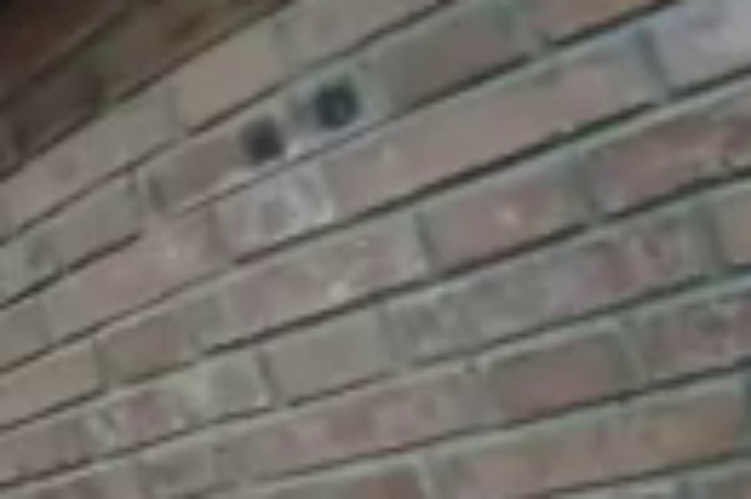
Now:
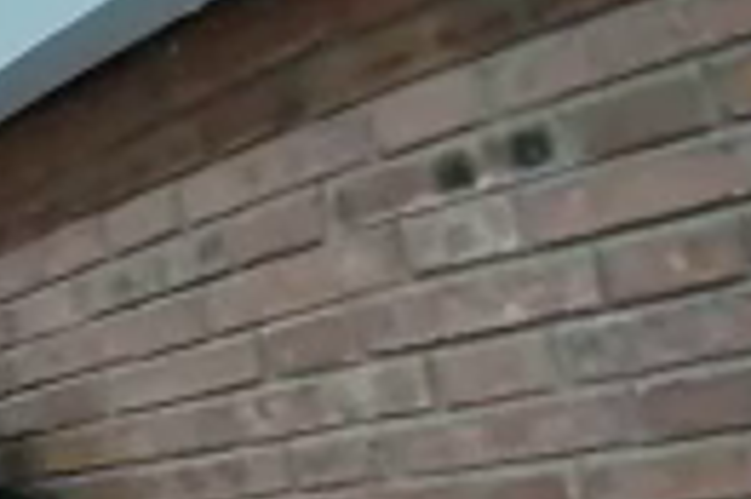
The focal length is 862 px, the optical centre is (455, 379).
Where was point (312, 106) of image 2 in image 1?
[116, 86]
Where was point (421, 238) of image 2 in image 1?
[235, 219]
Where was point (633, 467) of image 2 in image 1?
[487, 454]
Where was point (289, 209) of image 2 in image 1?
[105, 202]
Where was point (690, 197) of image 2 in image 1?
[514, 141]
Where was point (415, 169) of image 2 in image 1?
[223, 142]
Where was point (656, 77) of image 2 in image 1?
[462, 6]
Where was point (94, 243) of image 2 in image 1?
out of view
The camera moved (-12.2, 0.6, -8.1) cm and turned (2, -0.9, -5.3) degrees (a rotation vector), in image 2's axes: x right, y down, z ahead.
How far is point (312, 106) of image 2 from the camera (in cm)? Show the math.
Same point in image 1: (116, 86)
Lens distortion: too large to triangulate
Depth: about 78.4 cm
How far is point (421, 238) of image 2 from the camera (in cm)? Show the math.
Same point in image 1: (235, 219)
Lens distortion: small
Corrected for the turn = (235, 219) rotated by (-2, 0.9, 5.3) degrees = (265, 232)
Parallax in x = 265 - 421 = -156 px
Pixels from centre = 265 - 455 = -190 px
Depth = (focal length * move right - pixels from centre * move ahead) / parallax = (862 * (-12.2) - (-190) * (-8.1)) / (-156) = (-10516.4 - 1539) / (-156) = -12055.4 / (-156) = 77.3 cm
